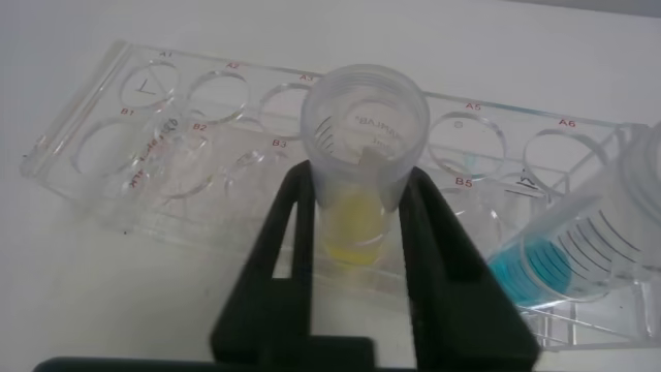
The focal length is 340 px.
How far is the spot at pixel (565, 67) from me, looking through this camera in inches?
About 9.2 inches
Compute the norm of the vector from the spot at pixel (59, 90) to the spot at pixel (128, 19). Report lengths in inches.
About 3.2 inches
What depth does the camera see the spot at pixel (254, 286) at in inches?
About 3.1 inches
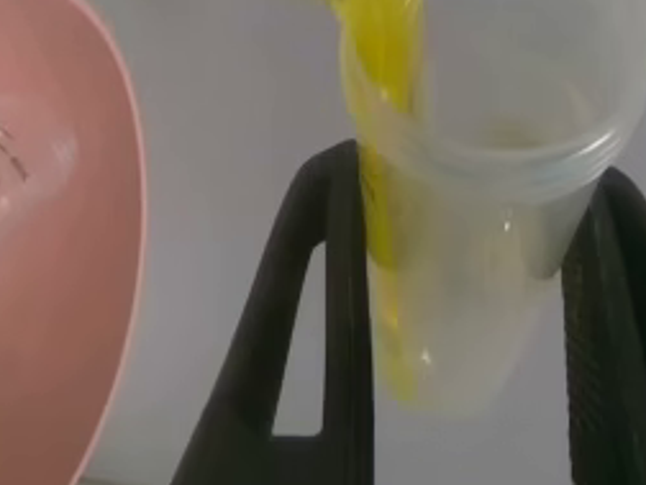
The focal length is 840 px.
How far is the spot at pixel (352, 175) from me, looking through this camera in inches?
About 4.6 inches
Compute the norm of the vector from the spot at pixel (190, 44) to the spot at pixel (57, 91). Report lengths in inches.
About 3.0 inches
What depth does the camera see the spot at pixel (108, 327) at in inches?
About 10.5 inches
